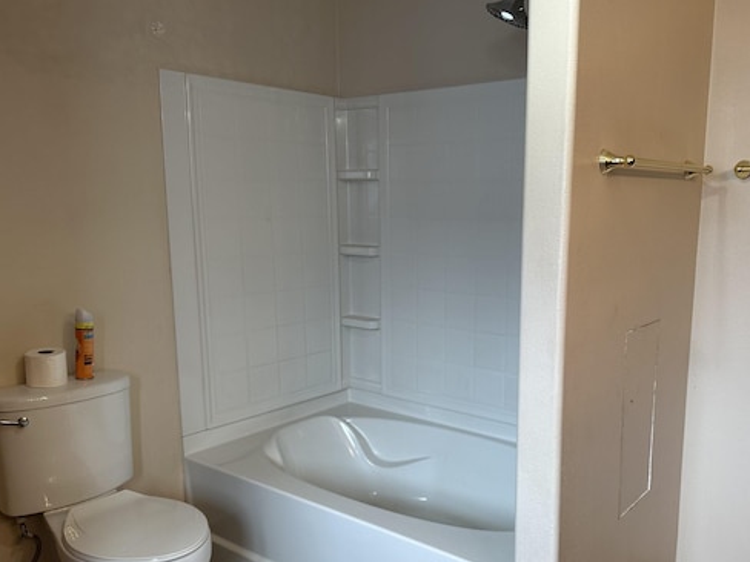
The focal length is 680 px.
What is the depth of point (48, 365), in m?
2.092
